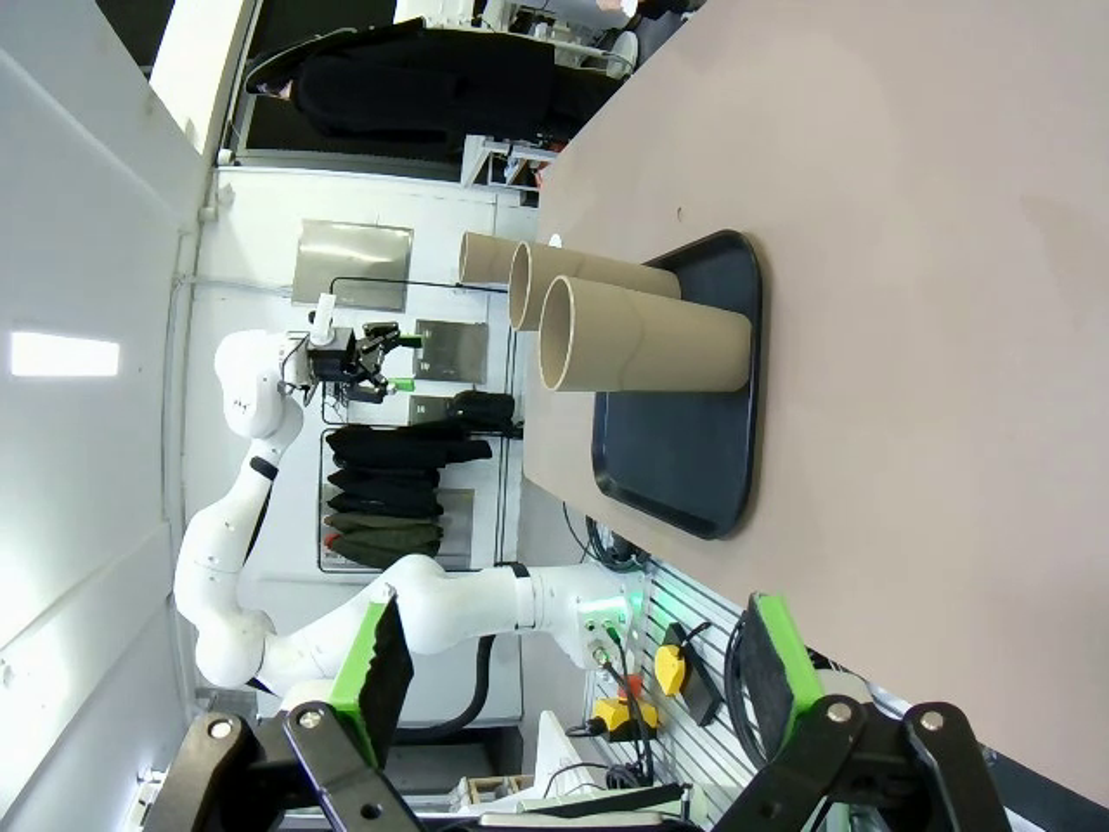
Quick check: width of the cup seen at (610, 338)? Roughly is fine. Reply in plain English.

The physical width of the cup seen at (610, 338) comes out to 3 in.

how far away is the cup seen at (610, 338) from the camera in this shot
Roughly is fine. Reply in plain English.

Along the camera's viewing axis, the cup seen at (610, 338) is 17 in out.

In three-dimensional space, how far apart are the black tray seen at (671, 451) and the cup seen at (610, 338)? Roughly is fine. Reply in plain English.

Between the black tray seen at (671, 451) and the cup seen at (610, 338), the distance is 8 in.

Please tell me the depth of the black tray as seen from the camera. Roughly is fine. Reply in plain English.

The range from the camera to the black tray is 24 in.

